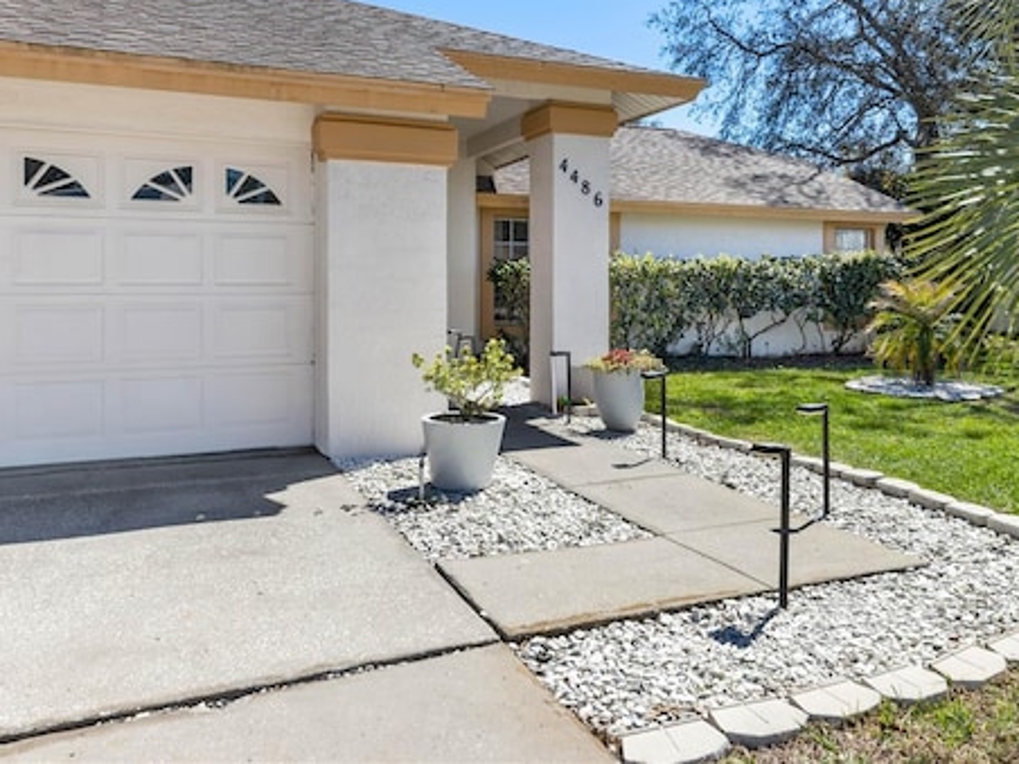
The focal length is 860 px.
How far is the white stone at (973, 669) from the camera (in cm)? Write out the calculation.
Edge pixels: (930, 664), (1007, 665)
Actual span ≈ 34.4 cm
Span in the image = sqrt((1007 - 930)^2 + (665 - 664)^2) = 77 px
Distance = focal length * actual span / span in the image = 860 * 34.4 / 77 = 384.2 cm
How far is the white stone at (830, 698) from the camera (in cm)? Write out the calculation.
Edge pixels: (802, 710), (876, 691)
Actual span ≈ 31.5 cm
Span in the image = sqrt((876 - 802)^2 + (710 - 691)^2) = 76 px
Distance = focal length * actual span / span in the image = 860 * 31.5 / 76 = 356.4 cm
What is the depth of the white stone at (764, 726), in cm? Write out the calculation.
Edge pixels: (720, 730), (806, 715)
Actual span ≈ 34.0 cm
Span in the image = sqrt((806 - 720)^2 + (730 - 715)^2) = 87 px
Distance = focal length * actual span / span in the image = 860 * 34.0 / 87 = 336.1 cm
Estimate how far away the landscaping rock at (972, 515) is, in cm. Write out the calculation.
Edge pixels: (945, 507), (989, 518)
Actual span ≈ 33.3 cm
Span in the image = sqrt((989 - 945)^2 + (518 - 507)^2) = 45 px
Distance = focal length * actual span / span in the image = 860 * 33.3 / 45 = 636.4 cm
